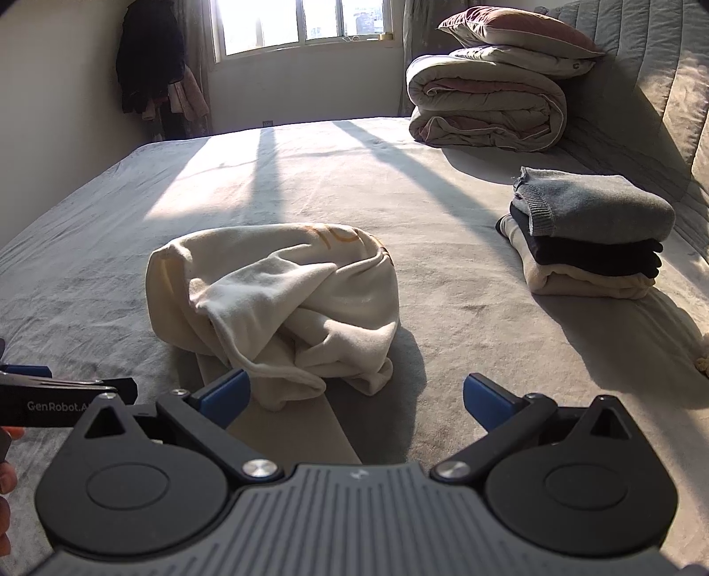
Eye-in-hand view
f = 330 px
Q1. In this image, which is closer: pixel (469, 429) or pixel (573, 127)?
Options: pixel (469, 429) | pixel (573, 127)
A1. pixel (469, 429)

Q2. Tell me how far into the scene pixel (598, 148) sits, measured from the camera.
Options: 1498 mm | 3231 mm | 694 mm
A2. 694 mm

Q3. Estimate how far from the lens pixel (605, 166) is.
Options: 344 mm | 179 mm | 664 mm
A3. 664 mm

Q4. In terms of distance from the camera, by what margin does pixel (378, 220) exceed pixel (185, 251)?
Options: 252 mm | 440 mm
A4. 252 mm

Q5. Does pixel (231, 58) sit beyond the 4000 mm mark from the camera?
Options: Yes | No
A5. No

